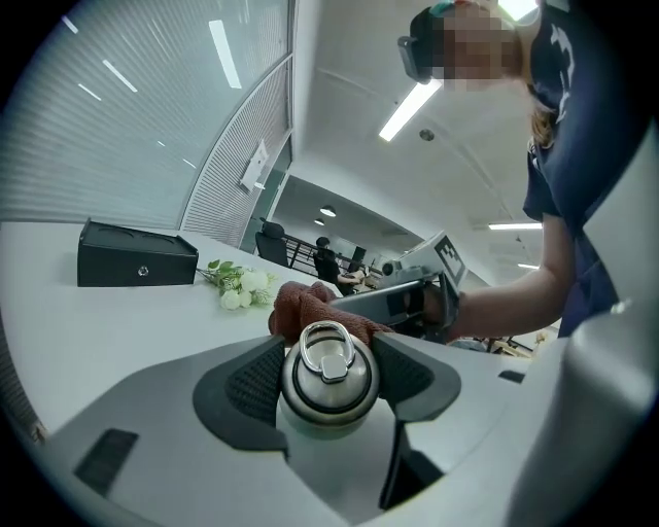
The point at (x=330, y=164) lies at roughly 288 cm from the camera.
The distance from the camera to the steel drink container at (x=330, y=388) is 6 cm.
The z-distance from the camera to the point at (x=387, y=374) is 7 cm.
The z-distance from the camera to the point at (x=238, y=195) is 132 cm.
